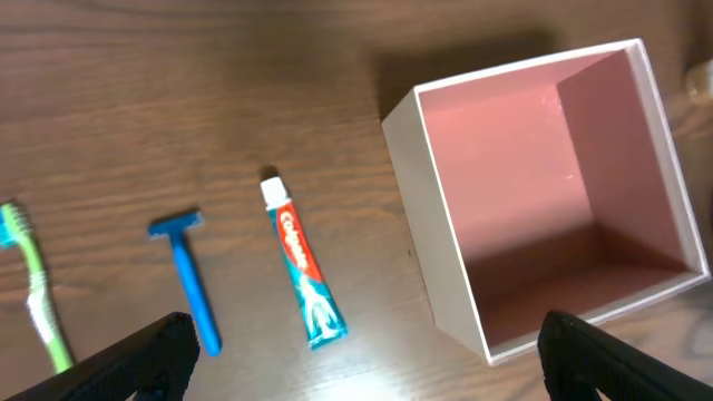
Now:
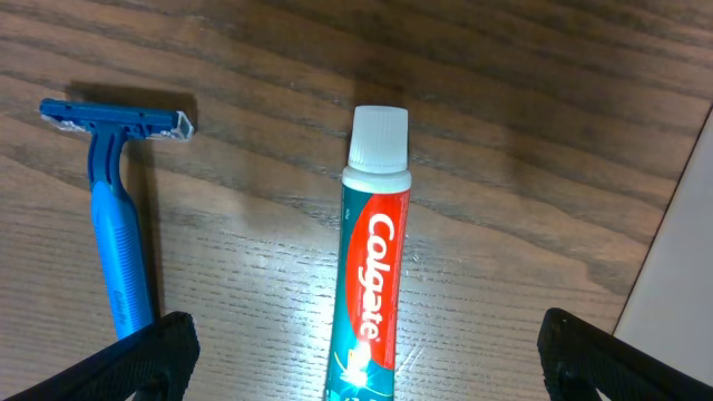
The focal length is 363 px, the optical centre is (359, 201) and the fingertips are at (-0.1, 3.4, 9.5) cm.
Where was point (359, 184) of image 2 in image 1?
[272, 207]
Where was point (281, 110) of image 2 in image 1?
[234, 199]
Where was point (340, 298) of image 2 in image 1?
[284, 255]
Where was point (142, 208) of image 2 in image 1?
[192, 259]
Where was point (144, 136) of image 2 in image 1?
[186, 227]
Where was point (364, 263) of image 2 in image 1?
[286, 234]
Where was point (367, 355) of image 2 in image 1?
[307, 276]
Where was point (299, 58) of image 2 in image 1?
[234, 178]
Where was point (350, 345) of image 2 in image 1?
[298, 274]
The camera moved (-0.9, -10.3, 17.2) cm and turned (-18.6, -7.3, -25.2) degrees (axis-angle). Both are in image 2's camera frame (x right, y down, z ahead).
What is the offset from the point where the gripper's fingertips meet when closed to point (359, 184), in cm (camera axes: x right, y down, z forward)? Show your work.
Match in image 1: (272, 207)
Lens distortion: small
With the camera's turn undone = (272, 207) rotated by (18.6, 7.3, 25.2) degrees = (347, 60)
Shift in y = 60 − 184 = -124 px
Pixels from centre = 60 − 201 = -141 px
Depth = (focal length × move down − pixels from centre × move ahead) / shift = (363 × (-10.3) − (-141) × 17.2) / (-124) = (-3738.9 − (-2425.2)) / (-124) = -1313.7 / (-124) = 10.6 cm
Right of the camera = (x − centre x) × depth / focal length = (359 − 359) × 10.6 / 363 = 0.0 cm
Down from the camera = (y − centre y) × depth / focal length = (184 − 201) × 10.6 / 363 = -0.5 cm
From the fingertips = (right, down, depth) − fingertips = (0.0, -0.5, 10.6) − (-0.1, 3.4, 9.5) = (0.1, -3.9, 1.1) cm
Between the fingers? no
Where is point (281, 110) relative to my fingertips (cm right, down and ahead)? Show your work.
Match in image 1: (234, 199)
Lens distortion: small
With the camera's turn undone = (234, 199) rotated by (18.6, 7.3, 25.2) degrees = (315, 36)
Shift in y = 36 − 110 = -74 px
Pixels from centre = 36 − 201 = -165 px
Depth = (focal length × move down − pixels from centre × move ahead) / shift = (363 × (-10.3) − (-165) × 17.2) / (-74) = (-3738.9 − (-2838)) / (-74) = -900.9 / (-74) = 12.2 cm
Right of the camera = (x − centre x) × depth / focal length = (281 − 359) × 12.2 / 363 = -2.6 cm
Down from the camera = (y − centre y) × depth / focal length = (110 − 201) × 12.2 / 363 = -3.1 cm
From the fingertips = (right, down, depth) − fingertips = (-2.6, -3.1, 12.2) − (-0.1, 3.4, 9.5) = (-2.5, -6.5, 2.7) cm
Between the fingers? no
